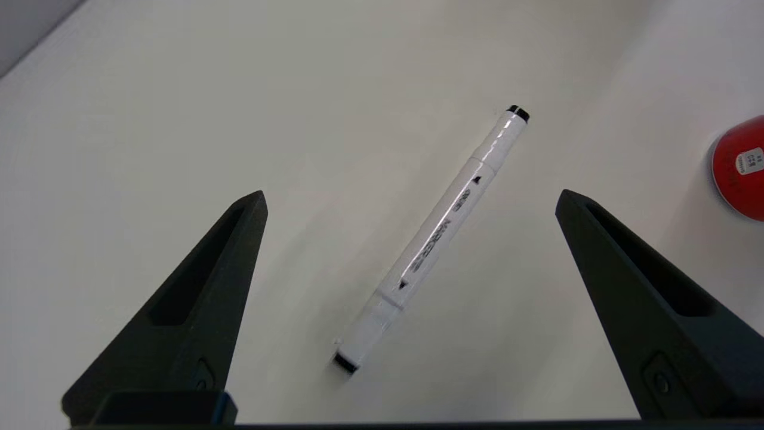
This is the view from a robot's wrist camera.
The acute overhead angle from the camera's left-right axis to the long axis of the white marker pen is 54°.
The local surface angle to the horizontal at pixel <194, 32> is 0°.
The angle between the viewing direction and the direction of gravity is 10°.
